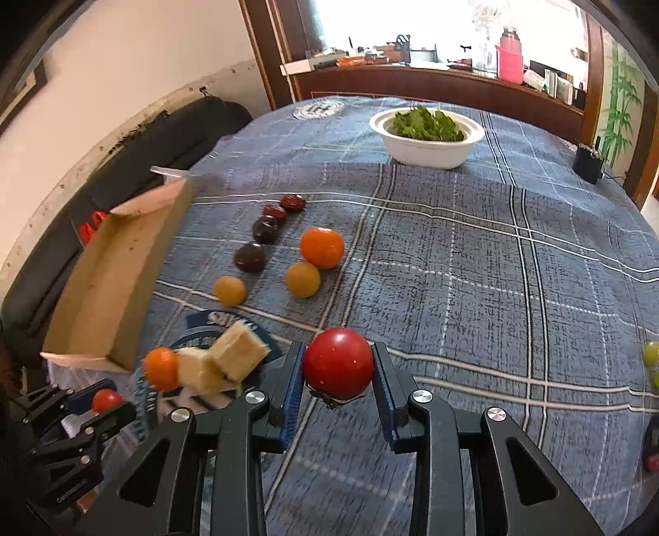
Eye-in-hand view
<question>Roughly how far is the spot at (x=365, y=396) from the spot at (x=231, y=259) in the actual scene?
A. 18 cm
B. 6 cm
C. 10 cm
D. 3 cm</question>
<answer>A</answer>
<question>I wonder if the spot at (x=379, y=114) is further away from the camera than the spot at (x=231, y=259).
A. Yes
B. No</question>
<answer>A</answer>
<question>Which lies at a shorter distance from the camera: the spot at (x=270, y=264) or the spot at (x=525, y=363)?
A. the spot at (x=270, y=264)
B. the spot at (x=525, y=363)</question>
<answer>B</answer>
